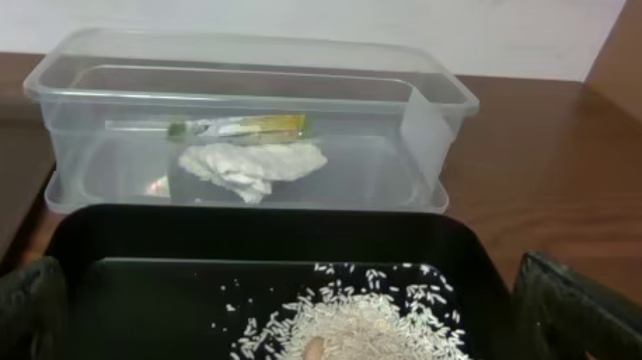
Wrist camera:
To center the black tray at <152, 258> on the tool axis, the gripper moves 3.5 inches to the left and 5.5 inches down.
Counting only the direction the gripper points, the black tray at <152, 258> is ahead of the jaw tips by 6.9 inches.
